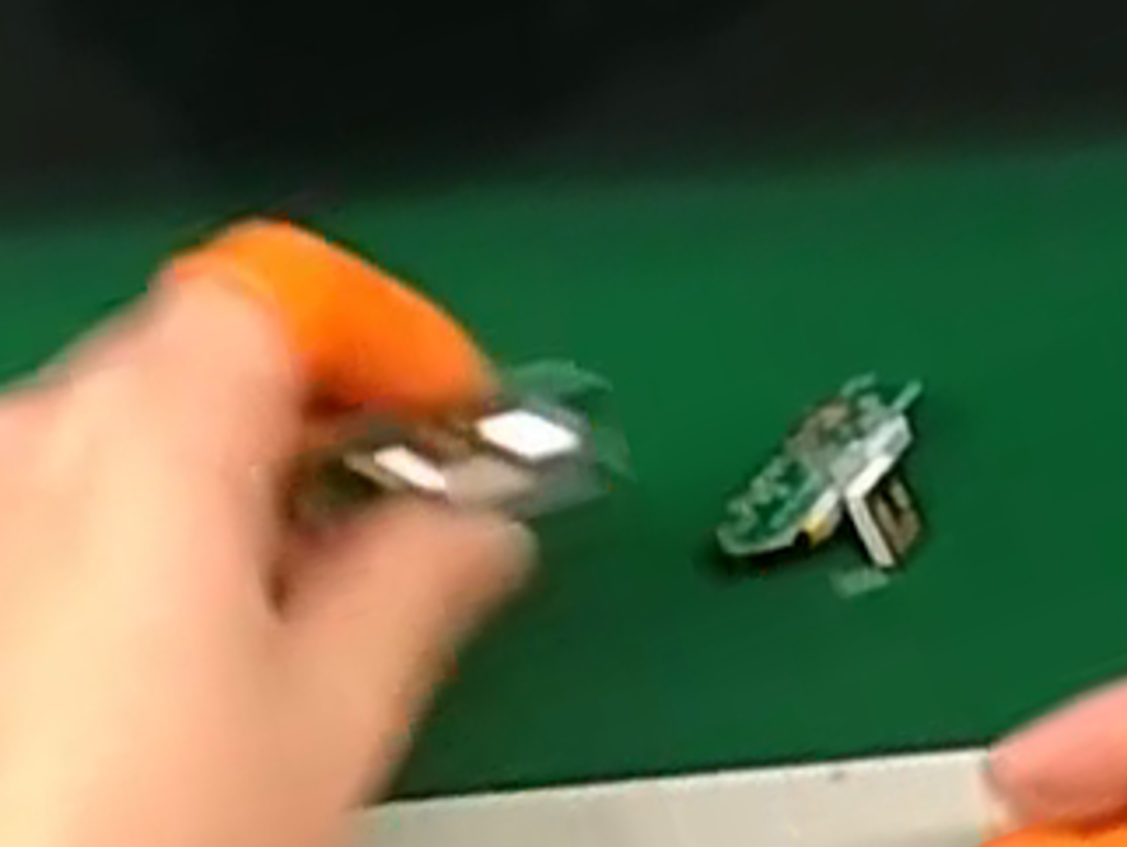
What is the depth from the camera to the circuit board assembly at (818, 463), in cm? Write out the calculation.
Edge pixels: (715, 526), (924, 526)
Physical span across the line of sight: about 3.6 cm
Apparent span = 924 - 715 = 209 px
Focal length: about 2460 px
Distance from the camera = focal length * physical span / apparent span = 2460 * 3.6 / 209 = 42.4 cm
